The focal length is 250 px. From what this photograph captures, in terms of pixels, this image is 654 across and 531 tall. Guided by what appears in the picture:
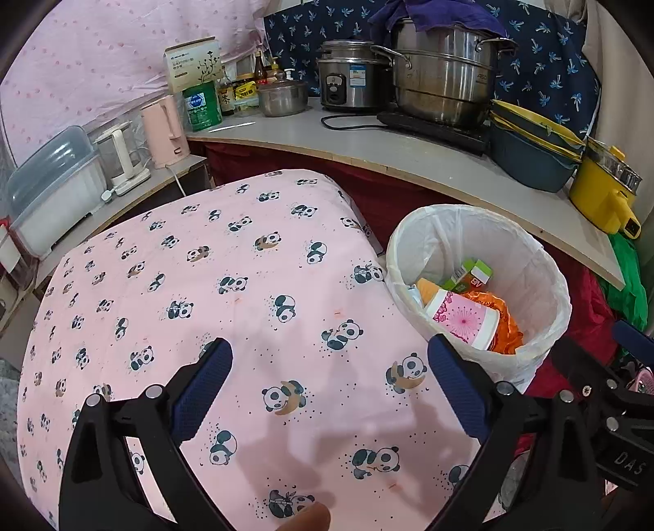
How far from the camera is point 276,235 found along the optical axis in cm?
32.7

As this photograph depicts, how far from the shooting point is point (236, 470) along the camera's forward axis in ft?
0.449

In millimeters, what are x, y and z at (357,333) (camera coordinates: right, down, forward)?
(26, 62, 220)

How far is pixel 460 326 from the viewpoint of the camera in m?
0.240

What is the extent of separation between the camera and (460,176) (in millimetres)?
379

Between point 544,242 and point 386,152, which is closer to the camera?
point 544,242

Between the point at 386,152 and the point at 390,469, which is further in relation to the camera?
the point at 386,152

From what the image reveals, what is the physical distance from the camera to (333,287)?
260 millimetres

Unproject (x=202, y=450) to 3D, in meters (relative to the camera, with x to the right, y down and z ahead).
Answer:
(-0.104, 0.153, 0.146)

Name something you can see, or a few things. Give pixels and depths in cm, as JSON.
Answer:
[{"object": "green box", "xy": [470, 276], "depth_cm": 37.2}, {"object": "orange wrapper", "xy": [504, 327], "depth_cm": 24.6}, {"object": "pink cup", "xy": [466, 321], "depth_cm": 24.1}, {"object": "pink panda cloth", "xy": [197, 293], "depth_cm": 26.6}, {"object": "bin", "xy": [543, 281], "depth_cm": 25.4}]

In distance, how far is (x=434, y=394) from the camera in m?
0.170

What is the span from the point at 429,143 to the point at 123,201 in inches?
33.50

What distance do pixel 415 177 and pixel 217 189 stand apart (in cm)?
36.4

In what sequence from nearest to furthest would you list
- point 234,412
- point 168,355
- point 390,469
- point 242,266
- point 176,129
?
point 390,469, point 234,412, point 168,355, point 242,266, point 176,129

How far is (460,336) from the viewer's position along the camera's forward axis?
23.5 centimetres

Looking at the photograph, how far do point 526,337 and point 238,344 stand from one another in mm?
357

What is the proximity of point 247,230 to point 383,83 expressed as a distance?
67.3 cm

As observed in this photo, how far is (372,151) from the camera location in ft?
1.474
